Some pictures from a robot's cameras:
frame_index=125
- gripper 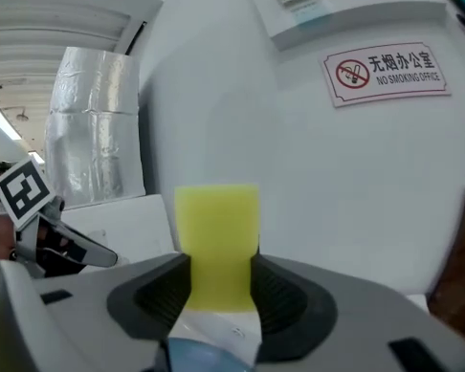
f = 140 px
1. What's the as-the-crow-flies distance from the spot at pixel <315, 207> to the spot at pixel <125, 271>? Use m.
0.300
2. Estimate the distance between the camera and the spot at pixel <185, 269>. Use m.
0.094
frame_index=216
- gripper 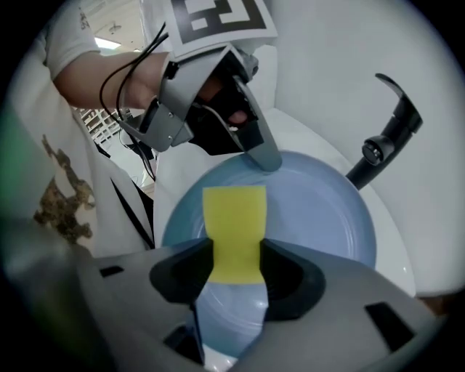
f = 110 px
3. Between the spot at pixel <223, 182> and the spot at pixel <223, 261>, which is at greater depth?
spot at pixel <223, 182>
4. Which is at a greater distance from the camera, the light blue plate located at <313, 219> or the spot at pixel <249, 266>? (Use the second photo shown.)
light blue plate located at <313, 219>
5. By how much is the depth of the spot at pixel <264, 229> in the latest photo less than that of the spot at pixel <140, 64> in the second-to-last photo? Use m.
0.587
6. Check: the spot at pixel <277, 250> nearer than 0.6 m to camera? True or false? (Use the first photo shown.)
True
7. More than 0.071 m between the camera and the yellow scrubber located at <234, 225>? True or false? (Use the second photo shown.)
True
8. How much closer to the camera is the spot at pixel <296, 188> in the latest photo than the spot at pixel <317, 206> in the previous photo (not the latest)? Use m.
0.135
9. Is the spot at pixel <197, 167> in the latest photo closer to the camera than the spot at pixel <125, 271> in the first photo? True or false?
False
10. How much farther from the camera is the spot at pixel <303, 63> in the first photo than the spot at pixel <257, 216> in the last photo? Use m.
0.140
